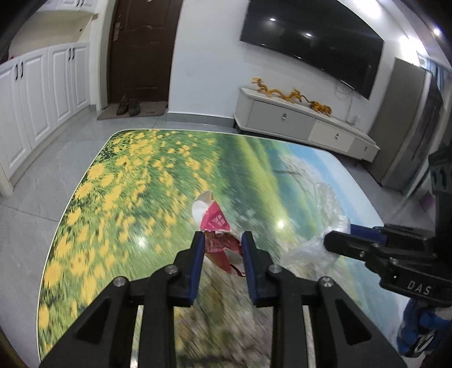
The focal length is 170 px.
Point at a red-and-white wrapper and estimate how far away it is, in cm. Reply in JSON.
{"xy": [223, 249], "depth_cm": 12.9}
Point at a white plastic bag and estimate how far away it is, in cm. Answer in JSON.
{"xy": [311, 254], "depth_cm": 13.2}
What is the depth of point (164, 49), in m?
1.379
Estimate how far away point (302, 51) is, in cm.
99.7
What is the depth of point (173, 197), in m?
0.219
